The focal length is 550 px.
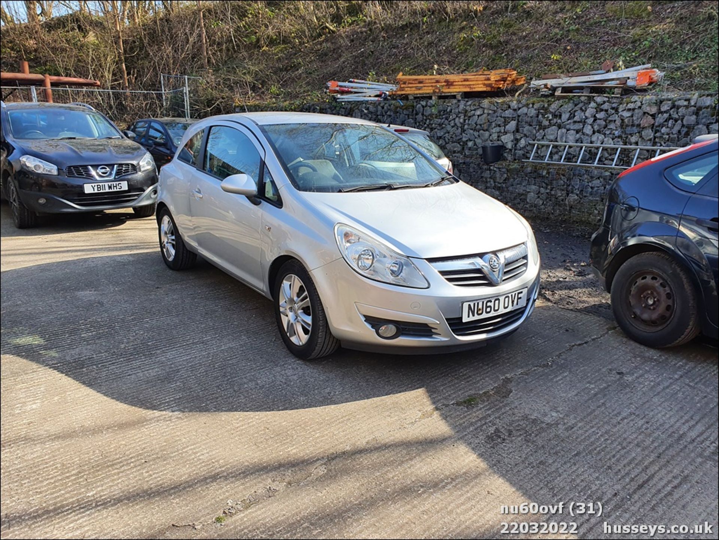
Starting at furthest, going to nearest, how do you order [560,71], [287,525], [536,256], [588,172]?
1. [560,71]
2. [588,172]
3. [536,256]
4. [287,525]

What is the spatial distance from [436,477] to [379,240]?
140 centimetres

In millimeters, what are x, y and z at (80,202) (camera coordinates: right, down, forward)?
(-2499, -603, 4941)

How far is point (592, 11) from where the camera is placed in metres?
13.6

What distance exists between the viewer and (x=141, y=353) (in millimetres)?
3781

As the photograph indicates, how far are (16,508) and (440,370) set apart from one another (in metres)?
2.44

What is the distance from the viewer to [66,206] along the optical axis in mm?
4711

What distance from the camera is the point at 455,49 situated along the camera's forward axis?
15.4 m

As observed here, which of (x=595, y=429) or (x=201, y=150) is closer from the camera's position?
(x=595, y=429)

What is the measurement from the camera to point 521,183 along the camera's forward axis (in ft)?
31.4

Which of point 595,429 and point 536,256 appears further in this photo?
point 536,256

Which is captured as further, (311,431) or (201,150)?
(201,150)

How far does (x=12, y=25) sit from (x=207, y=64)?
19.4m

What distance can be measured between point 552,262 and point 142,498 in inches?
210

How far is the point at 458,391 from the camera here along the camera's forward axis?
3406 mm

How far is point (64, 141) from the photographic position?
7055mm

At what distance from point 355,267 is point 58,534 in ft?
6.41

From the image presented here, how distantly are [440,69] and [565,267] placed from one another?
10.3 meters

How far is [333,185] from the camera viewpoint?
13.1 ft

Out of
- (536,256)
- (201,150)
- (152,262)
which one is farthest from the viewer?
(152,262)

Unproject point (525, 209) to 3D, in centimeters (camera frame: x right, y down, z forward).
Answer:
(284, -103, 946)

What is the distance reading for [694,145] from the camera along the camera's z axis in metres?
3.65

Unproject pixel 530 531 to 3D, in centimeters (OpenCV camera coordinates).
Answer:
(71, 108, 229)
